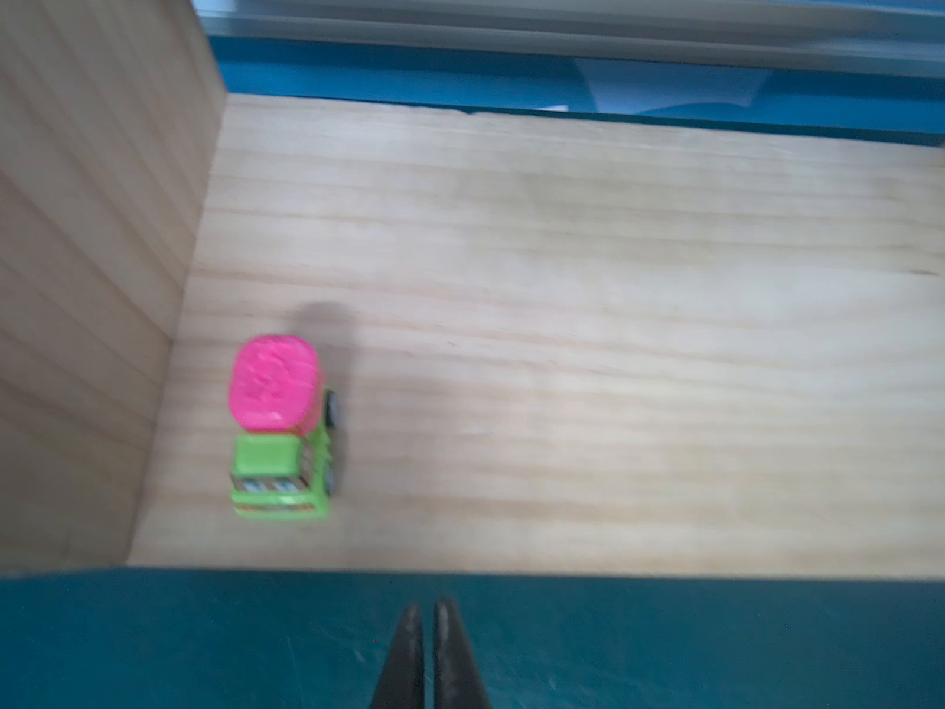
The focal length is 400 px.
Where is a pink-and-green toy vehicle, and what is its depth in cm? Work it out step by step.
Location: (281, 400)
Endpoints: (283, 335), (283, 519)
Apparent size = 519 − 335 = 184 px
Actual size ≈ 5.6 cm
Distance from the camera = focal length × actual size ÷ apparent size = 400 × 5.6 ÷ 184 = 12.2 cm
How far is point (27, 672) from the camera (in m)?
0.17
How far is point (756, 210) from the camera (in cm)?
19.5
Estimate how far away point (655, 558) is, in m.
0.14
